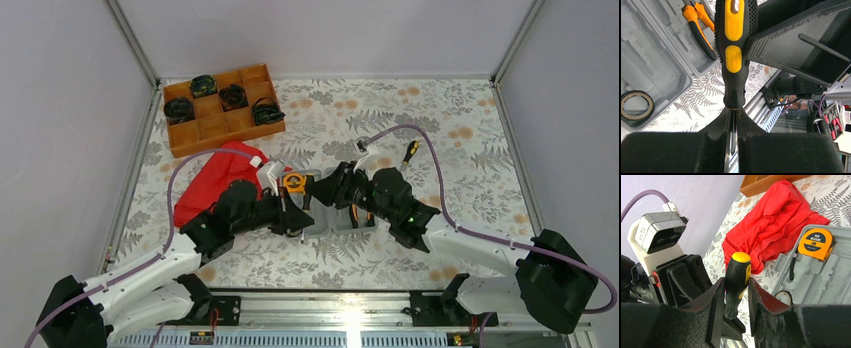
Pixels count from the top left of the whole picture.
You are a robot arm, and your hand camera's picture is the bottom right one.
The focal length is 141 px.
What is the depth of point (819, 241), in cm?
26.7
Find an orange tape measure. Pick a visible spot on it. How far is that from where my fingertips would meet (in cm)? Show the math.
Where the fingertips would meet: pixel (736, 280), depth ~ 14.9 cm
Orange tape measure: pixel (816, 243), depth ~ 27.0 cm
Ahead = object depth - fingertip depth = 27.0 - 14.9 = 12.1 cm
Right of the fingertips ~ 15.3 cm
Down from the fingertips ~ -5.6 cm
Straight-line distance = sqrt(ahead**2 + right**2 + down**2) = sqrt(12.1**2 + 15.3**2 + (-5.6)**2) = 20.3 cm
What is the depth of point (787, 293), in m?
0.291
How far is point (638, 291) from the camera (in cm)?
20.3
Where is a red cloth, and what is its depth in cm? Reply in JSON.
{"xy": [775, 221], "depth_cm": 37.7}
